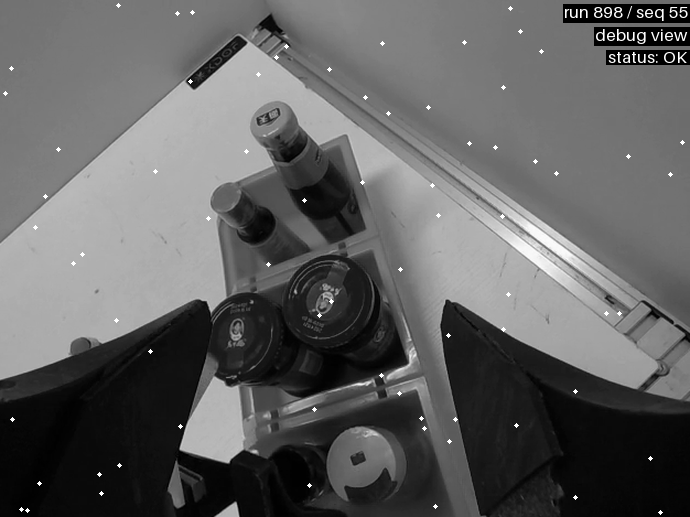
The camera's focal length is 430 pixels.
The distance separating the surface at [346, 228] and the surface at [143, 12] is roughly 45.2 centimetres.
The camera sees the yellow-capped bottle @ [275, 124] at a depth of 30.2 centimetres.
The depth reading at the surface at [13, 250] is 64.3 centimetres.
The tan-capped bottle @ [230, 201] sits 34.0 centimetres from the camera.
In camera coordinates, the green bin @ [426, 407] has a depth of 30.4 centimetres.
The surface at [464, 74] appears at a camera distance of 38.5 centimetres.
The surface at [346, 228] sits 41.2 centimetres from the camera.
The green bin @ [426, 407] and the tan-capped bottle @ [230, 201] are 21.4 centimetres apart.
